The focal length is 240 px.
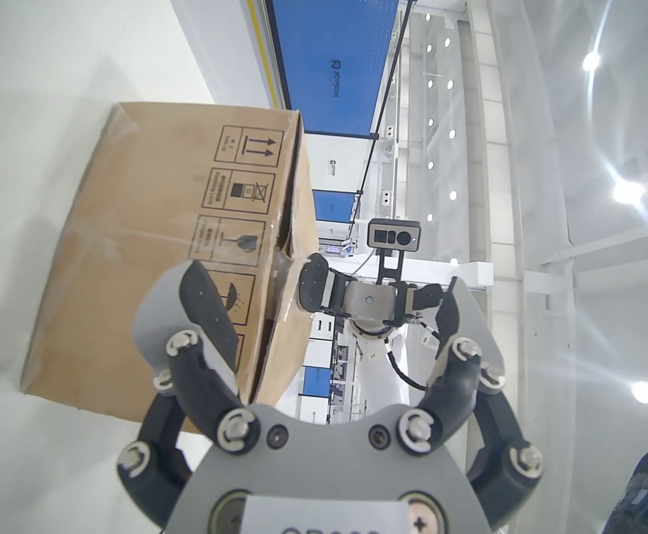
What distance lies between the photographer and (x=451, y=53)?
17.266ft

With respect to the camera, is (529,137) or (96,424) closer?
(96,424)

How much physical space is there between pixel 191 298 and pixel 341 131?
305.9cm

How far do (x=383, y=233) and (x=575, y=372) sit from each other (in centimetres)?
462.4

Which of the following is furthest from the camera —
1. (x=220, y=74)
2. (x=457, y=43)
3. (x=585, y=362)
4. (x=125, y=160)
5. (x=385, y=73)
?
(x=457, y=43)

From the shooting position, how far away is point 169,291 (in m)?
0.087

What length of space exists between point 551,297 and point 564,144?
2.336 metres

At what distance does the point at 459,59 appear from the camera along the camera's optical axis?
5.093 m

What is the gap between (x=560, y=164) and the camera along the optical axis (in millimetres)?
3428

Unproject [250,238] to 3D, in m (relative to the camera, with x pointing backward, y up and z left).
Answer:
(-0.165, 0.020, 0.053)

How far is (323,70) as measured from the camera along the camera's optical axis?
206.8 cm

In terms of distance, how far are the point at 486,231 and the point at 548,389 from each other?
9.276 ft

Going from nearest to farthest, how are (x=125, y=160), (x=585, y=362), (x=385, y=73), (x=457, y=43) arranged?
1. (x=125, y=160)
2. (x=385, y=73)
3. (x=585, y=362)
4. (x=457, y=43)

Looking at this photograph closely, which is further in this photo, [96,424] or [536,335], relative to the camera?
[536,335]

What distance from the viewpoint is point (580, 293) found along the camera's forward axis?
10.251 ft

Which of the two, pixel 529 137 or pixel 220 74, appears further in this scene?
pixel 529 137

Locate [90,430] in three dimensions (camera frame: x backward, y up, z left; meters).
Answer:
(-0.202, -0.150, 0.218)

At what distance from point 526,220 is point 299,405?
574.6cm

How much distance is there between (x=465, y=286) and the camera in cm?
10.9

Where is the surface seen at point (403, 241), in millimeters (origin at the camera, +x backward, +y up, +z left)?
(-305, 33, -95)

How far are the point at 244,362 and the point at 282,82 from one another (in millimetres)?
2777

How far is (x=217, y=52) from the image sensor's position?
131.3 cm

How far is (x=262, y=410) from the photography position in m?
0.063
